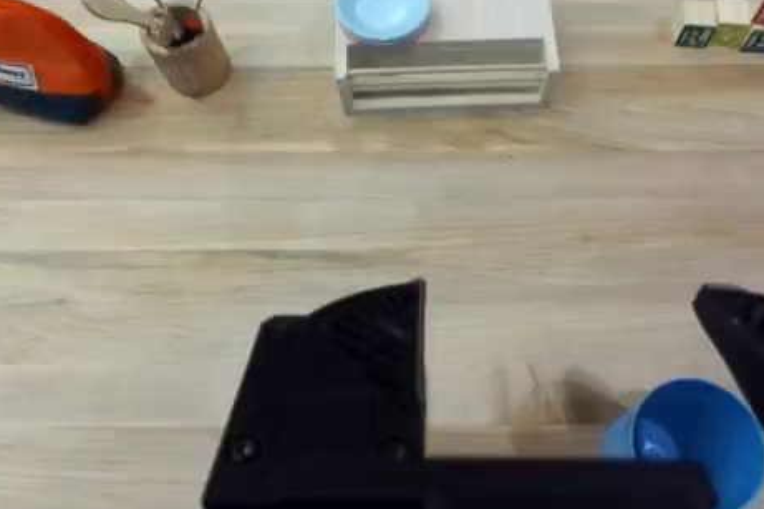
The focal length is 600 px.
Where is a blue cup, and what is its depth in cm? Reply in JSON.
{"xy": [691, 423], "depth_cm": 38.9}
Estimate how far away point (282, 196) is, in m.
0.513
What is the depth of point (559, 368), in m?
0.454
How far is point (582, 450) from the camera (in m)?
0.432
